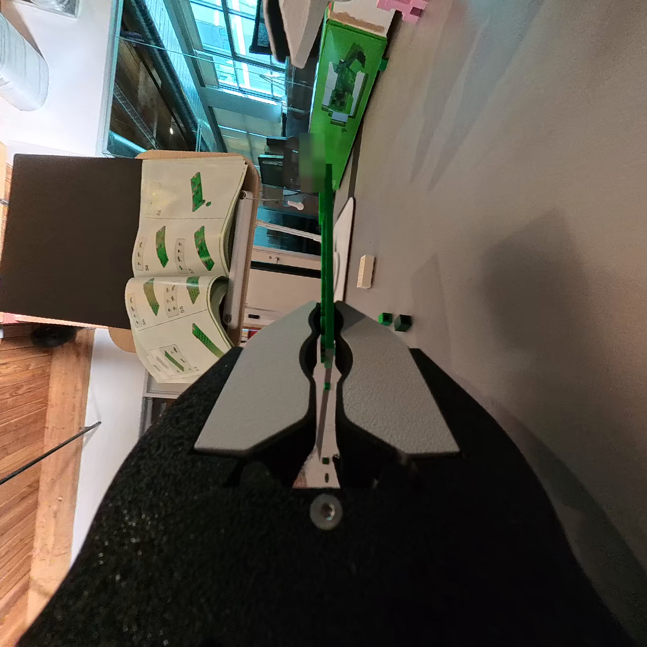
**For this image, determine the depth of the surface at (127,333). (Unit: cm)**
Roughly 45.5 cm.

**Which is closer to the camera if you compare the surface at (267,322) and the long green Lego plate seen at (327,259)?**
the long green Lego plate seen at (327,259)

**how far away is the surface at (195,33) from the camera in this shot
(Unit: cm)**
Depth: 423.0 cm.

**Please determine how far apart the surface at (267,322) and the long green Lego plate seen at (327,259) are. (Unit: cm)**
Roughly 378.3 cm.

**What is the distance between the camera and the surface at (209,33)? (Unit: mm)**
Its depth is about 4267 mm.

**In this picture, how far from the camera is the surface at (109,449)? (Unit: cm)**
Maybe 352.8 cm.

